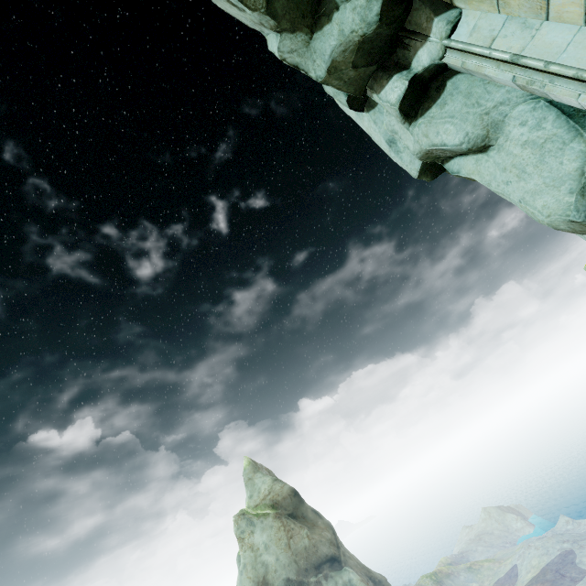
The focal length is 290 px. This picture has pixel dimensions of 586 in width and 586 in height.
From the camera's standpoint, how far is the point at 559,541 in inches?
1797

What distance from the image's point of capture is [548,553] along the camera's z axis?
44.3 metres

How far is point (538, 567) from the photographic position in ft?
142

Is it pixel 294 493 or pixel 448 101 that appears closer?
pixel 448 101

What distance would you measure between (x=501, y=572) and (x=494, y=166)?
74064mm

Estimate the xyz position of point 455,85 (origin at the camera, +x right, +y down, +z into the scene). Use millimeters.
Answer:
(3051, -3893, 5500)

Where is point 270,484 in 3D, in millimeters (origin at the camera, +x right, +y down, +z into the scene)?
(-3086, 26392, 40312)

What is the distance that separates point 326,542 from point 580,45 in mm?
45611

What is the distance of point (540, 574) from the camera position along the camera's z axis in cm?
4138

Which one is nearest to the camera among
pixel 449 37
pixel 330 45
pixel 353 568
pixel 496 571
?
pixel 449 37

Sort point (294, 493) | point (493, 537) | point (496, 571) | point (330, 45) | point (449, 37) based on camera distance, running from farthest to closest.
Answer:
point (493, 537), point (496, 571), point (294, 493), point (330, 45), point (449, 37)

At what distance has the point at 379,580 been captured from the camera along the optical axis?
3303 centimetres

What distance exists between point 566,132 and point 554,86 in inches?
39.8

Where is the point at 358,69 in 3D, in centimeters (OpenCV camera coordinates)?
(136, -466, 611)

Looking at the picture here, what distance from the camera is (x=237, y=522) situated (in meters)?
36.9

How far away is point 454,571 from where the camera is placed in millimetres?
55062

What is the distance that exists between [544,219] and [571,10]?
9.35 ft

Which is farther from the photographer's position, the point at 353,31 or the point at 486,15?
the point at 353,31

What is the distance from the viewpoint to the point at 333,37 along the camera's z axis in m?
5.69

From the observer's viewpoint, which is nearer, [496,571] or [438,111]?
[438,111]

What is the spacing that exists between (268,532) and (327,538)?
7.14 metres

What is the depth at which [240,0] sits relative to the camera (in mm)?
5656

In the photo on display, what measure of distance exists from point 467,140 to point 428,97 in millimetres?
1256
